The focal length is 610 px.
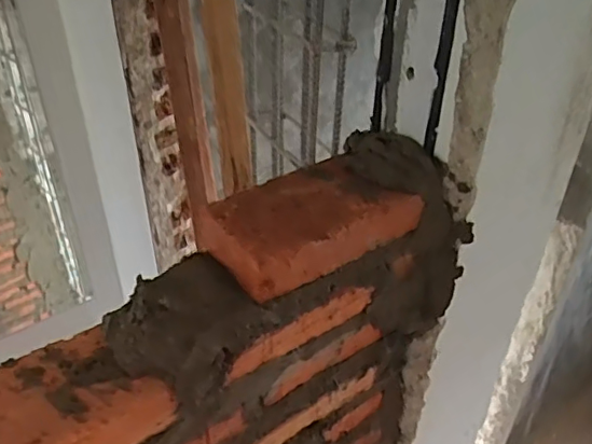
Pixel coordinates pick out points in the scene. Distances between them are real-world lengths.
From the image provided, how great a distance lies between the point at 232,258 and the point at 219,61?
2.048 feet

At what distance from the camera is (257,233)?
0.496 metres

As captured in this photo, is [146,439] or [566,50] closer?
[146,439]

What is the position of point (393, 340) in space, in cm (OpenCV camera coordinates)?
(10.6, 12.9, 65.9)

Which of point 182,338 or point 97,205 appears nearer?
point 182,338

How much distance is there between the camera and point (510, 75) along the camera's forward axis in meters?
0.617

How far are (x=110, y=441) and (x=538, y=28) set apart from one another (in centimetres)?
51.9

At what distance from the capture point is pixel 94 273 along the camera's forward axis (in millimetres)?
1744

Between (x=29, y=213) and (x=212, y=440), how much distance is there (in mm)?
2243

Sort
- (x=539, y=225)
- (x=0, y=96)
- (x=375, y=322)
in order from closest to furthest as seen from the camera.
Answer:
1. (x=375, y=322)
2. (x=539, y=225)
3. (x=0, y=96)

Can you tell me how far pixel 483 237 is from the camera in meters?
0.767

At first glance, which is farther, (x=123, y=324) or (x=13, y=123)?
(x=13, y=123)

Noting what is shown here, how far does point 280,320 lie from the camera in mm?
517

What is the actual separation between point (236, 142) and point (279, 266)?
0.663 m

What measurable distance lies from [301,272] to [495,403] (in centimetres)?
174.5

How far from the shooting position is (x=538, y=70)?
1.916 feet

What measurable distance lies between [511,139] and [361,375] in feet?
1.004

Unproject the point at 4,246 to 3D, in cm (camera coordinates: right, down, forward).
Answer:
(-124.1, 10.4, 260.7)

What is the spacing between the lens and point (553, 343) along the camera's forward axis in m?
1.842

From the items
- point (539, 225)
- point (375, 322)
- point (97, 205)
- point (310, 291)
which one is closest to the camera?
point (310, 291)

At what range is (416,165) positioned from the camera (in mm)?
540

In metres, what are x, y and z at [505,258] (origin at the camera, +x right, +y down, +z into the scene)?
(0.263, 0.046, 0.759)

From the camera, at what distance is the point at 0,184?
95.64 inches
